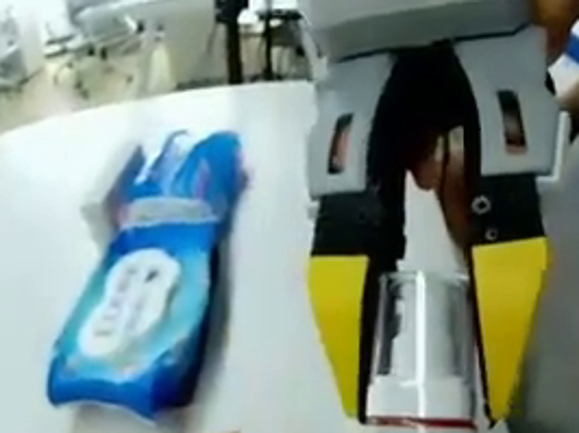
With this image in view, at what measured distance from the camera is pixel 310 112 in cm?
64.8

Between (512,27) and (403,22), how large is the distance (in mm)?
37

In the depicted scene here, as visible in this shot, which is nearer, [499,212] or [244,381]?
[499,212]

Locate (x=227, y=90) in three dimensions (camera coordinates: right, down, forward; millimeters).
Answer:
(-111, -209, 747)

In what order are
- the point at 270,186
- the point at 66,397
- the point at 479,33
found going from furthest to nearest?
1. the point at 270,186
2. the point at 66,397
3. the point at 479,33

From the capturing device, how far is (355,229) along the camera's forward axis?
0.461 ft

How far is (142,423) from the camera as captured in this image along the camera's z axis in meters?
0.294

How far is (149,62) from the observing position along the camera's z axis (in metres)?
3.078

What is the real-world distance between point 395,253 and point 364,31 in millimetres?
78

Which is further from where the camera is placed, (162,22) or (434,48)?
(162,22)

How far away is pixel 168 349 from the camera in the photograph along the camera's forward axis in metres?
0.291

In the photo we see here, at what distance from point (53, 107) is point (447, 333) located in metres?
3.623

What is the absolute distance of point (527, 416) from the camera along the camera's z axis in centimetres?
25.6

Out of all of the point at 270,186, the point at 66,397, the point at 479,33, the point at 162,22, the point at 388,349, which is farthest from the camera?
the point at 162,22

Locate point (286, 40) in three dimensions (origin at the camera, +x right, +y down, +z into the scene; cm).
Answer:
(-6.1, -86.4, 216.7)

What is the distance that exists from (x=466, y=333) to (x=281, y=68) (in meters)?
2.341

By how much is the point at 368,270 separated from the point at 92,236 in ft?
1.203

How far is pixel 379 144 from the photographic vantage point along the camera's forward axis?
0.510 ft

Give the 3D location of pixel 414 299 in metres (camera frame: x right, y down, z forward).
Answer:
(0.033, 0.022, 0.119)

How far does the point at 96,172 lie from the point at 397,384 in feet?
1.863

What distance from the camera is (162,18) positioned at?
215.2 cm

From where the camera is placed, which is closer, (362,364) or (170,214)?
(362,364)

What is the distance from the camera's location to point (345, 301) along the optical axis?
131 millimetres
